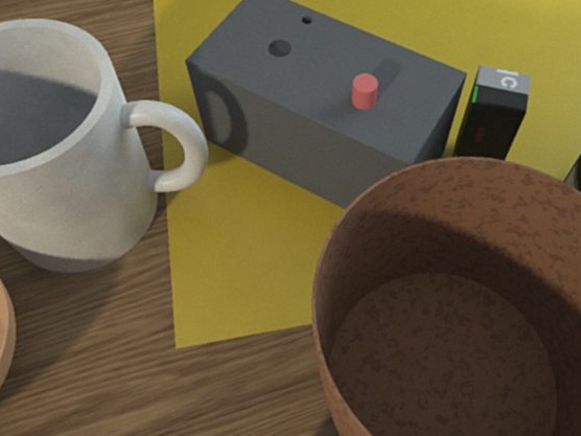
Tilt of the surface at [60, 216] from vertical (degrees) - 2 deg
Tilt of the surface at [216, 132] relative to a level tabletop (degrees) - 90 deg
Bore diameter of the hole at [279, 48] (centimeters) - 1 centimeter
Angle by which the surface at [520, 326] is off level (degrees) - 0 deg
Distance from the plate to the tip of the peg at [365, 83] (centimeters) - 1 centimeter
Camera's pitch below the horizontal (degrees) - 61 deg
